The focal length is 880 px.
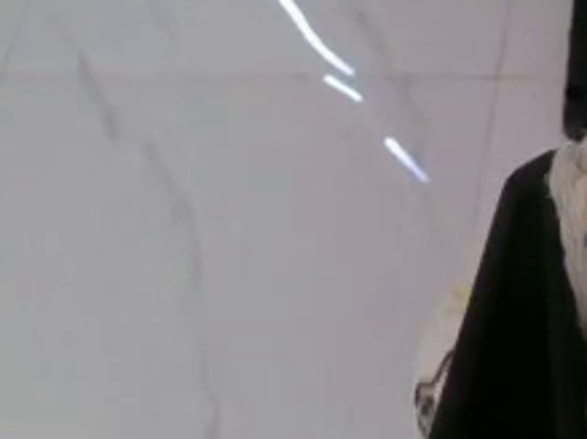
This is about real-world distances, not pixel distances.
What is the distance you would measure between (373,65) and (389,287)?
0.315 meters

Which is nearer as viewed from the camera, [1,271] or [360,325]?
[360,325]

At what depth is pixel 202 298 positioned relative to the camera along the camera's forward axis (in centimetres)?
114.7

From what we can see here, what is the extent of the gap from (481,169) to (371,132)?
0.527 feet

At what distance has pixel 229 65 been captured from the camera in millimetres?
1270

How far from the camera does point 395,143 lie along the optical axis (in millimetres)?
1118

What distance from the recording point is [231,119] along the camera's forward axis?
1.234 m

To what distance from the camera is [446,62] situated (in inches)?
44.41

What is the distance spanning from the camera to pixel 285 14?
126.2 centimetres

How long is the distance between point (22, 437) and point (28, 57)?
573mm

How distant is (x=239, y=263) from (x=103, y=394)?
0.742ft

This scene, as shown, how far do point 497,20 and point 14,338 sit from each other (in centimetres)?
75.0

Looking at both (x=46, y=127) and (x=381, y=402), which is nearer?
(x=381, y=402)

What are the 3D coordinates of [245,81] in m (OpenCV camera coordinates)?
(-0.060, -0.191, 1.248)

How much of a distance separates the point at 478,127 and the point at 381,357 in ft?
1.016

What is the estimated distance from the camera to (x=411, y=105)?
1128mm

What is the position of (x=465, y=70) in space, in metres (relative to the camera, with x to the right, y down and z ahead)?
(0.222, -0.193, 1.113)

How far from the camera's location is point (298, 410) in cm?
103.5

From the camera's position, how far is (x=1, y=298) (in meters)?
1.274

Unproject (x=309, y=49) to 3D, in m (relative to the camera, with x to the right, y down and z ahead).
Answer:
(0.026, -0.235, 1.225)
